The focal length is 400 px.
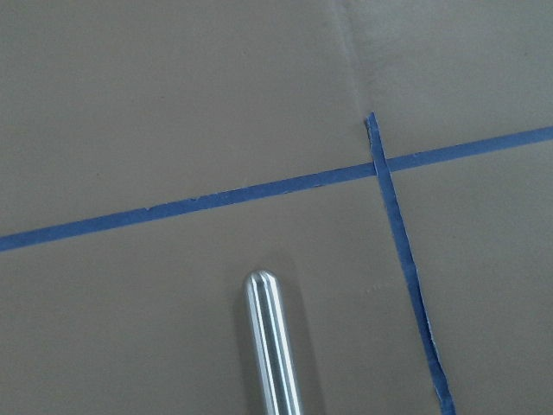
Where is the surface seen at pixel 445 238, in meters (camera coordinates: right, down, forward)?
(0.118, 0.020, 0.281)

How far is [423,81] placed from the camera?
300 mm

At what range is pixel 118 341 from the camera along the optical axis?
26.1cm

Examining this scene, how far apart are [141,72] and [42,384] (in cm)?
22.1

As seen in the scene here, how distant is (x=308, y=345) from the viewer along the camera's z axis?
0.27 m

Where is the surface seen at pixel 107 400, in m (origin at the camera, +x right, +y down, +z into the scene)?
(-0.108, 0.122, 0.255)

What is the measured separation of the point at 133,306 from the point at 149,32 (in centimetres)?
19.8

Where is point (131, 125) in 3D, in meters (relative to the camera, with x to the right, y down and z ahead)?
(-0.103, -0.060, 0.285)

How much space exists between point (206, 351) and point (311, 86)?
0.652 ft

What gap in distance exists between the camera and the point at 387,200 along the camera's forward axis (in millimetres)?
284

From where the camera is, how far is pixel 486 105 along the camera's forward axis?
299 mm

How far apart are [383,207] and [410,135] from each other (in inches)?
2.27

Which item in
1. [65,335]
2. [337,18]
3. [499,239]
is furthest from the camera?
[337,18]

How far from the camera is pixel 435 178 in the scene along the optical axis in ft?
0.94

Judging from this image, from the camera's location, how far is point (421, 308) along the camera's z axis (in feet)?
0.89

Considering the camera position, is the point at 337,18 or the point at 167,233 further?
the point at 337,18

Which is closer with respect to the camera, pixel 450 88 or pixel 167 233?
pixel 167 233

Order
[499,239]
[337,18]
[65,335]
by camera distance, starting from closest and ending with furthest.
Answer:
[65,335] < [499,239] < [337,18]

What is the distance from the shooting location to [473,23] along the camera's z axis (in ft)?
1.01

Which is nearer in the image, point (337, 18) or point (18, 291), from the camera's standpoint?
point (18, 291)

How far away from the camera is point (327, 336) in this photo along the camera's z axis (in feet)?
0.88

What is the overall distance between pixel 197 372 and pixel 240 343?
3.3 centimetres

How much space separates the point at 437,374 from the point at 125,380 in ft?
0.67
